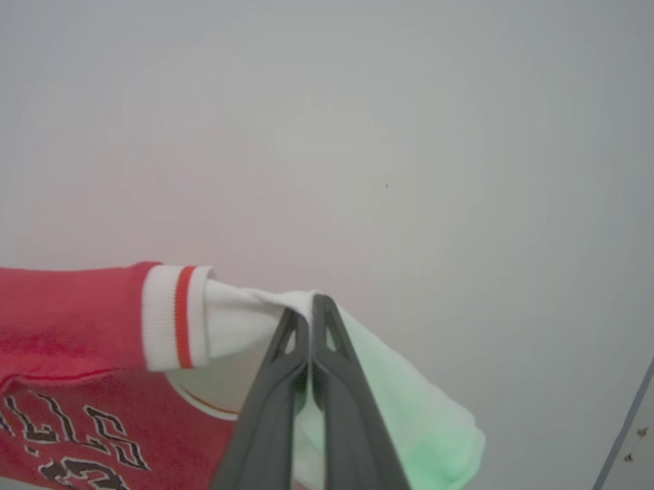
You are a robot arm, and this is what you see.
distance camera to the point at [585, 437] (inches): 13.3
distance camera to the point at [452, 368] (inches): 12.4
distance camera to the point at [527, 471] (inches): 13.2
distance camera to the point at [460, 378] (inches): 12.4
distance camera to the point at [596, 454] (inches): 13.6
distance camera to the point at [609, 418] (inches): 13.5
